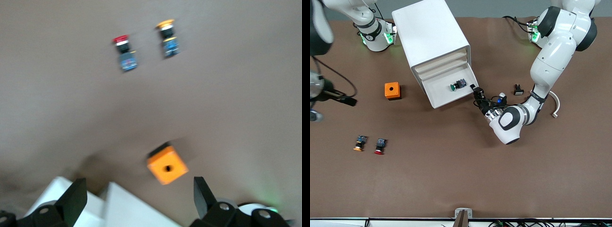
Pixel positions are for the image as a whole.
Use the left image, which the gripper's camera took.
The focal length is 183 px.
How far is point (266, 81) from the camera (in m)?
0.501
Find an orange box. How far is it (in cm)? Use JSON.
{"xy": [167, 164], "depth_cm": 48.2}
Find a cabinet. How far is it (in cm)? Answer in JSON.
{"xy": [127, 208], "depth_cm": 49.4}
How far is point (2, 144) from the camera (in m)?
0.492
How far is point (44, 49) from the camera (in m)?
0.434
